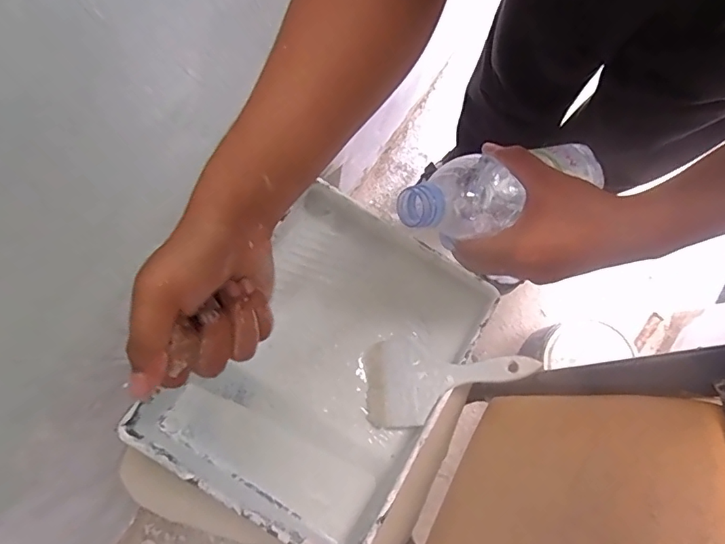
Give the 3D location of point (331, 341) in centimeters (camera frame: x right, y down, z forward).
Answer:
(-3.7, 8.4, 59.6)

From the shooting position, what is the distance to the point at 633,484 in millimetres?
298

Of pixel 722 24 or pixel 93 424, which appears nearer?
pixel 722 24

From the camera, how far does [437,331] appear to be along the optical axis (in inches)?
23.42

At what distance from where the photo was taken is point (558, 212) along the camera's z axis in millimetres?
356

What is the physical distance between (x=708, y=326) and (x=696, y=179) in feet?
2.43

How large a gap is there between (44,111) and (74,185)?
0.07 meters

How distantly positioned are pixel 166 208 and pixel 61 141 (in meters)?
0.15

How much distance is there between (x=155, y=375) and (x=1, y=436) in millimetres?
304

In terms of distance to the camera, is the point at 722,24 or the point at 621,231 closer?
the point at 621,231

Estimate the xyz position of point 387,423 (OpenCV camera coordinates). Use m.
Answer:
(0.029, 0.171, 0.559)

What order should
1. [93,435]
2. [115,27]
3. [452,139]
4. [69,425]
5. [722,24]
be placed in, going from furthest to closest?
1. [452,139]
2. [93,435]
3. [69,425]
4. [722,24]
5. [115,27]

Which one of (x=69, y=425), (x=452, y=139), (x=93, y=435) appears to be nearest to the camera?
(x=69, y=425)

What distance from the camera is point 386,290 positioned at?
24.22 inches

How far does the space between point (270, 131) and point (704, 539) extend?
345 millimetres

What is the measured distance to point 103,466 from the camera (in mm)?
730

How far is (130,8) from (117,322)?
0.32 m

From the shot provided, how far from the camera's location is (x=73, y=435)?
1.969 ft

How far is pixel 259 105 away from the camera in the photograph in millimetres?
331

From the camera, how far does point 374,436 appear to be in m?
0.57

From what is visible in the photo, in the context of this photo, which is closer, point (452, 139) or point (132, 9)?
point (132, 9)

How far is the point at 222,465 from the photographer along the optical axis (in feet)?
1.92

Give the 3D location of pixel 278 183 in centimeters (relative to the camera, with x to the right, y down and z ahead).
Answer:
(-5.7, -6.0, 34.2)
